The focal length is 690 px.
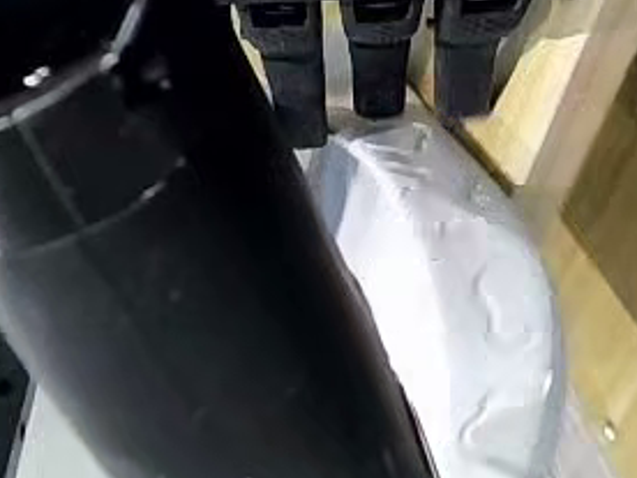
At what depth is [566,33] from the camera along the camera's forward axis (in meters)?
0.15

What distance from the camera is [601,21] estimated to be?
0.14 metres

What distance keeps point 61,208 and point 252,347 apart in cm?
2.4

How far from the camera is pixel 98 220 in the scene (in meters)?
0.06

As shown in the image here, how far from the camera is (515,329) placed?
15.4 cm

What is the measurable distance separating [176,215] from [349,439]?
0.04 meters

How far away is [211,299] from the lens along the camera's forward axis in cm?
6.4

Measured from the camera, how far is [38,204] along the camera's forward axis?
5.4cm

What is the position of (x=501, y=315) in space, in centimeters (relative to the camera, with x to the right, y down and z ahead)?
(4.0, 1.6, 15.3)

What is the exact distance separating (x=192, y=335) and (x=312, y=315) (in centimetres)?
1.4

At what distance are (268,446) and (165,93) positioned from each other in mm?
40

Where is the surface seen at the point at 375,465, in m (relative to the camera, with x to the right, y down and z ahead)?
(0.007, 0.027, 0.087)

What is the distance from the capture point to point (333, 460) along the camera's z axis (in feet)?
0.27

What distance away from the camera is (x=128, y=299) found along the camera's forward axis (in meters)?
0.06

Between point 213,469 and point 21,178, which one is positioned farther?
point 213,469

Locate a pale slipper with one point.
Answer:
[465,310]
